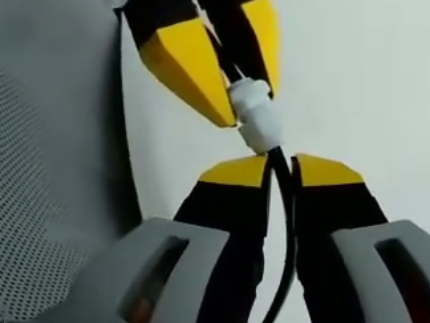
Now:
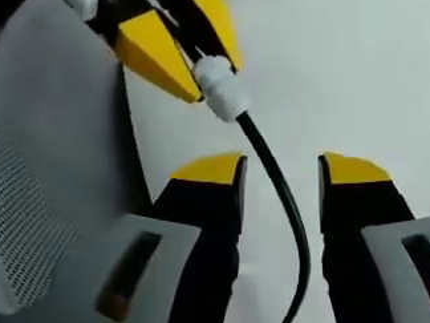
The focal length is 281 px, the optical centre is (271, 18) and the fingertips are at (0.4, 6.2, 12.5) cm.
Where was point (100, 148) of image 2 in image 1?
[85, 123]
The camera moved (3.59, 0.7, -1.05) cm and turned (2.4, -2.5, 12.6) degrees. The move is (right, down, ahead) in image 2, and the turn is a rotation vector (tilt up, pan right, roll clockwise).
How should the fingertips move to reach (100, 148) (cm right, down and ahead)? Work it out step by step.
In image 1: (85, 123)
Lens distortion: too large to triangulate
Estimated depth ≈ 24.5 cm
Right of the camera ≈ -19.0 cm
Down from the camera ≈ 14.3 cm
Offset = (right, down, depth) - fingertips = (-19.0, 14.3, 24.5) - (0.4, 6.2, 12.5) = (-19.4, 8.1, 12.0) cm
Is that point where the fingertips would close? no
